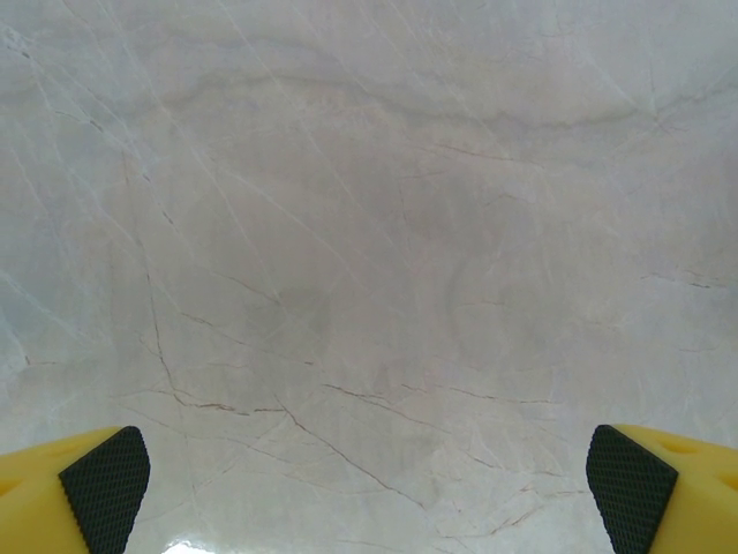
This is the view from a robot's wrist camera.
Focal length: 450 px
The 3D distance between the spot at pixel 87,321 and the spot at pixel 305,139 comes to 10 cm.
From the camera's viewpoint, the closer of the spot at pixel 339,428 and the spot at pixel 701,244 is the spot at pixel 339,428.
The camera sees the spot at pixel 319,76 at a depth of 17 cm.
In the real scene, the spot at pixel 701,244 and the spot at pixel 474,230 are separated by 10 cm, point to point.
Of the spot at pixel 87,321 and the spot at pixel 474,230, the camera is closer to the spot at pixel 87,321.
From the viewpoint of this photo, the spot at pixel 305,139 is 16 cm away.
